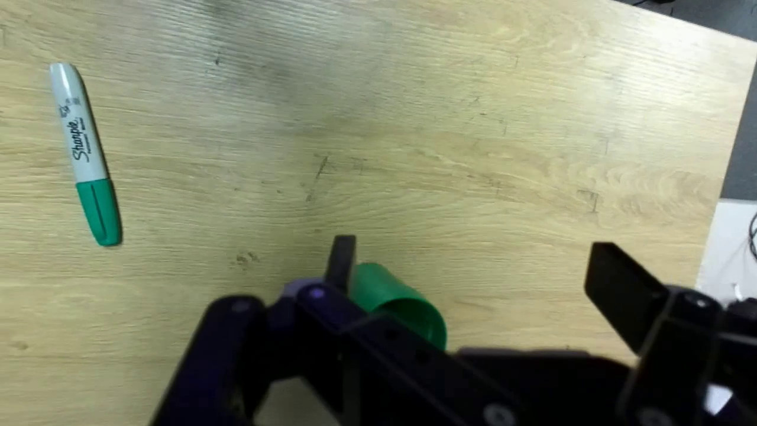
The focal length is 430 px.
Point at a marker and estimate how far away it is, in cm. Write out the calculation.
Position in the image: (85, 154)
Edge pixels: (59, 62), (111, 245)
Size in the image = √((111 − 59)² + (245 − 62)²) = 190 px
True size ≈ 14.0 cm
Depth = focal length × true size / size in the image = 430 × 14.0 / 190 = 31.7 cm
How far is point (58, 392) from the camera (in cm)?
36.1
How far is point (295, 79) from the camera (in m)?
0.366
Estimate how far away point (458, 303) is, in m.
0.445
